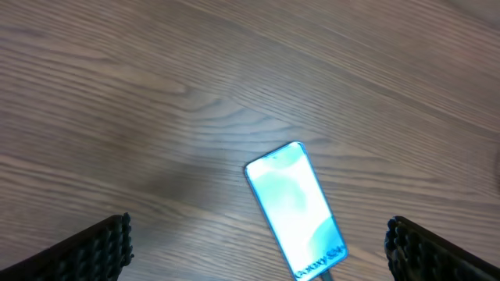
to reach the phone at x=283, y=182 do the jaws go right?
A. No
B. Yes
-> B
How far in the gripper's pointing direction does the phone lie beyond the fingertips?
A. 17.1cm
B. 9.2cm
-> A
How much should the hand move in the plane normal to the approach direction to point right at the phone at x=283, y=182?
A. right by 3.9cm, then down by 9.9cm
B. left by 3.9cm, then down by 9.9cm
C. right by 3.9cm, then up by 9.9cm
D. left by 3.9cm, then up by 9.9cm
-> A
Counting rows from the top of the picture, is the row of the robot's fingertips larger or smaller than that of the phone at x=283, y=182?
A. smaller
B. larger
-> B
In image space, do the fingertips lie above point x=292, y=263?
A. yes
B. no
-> A
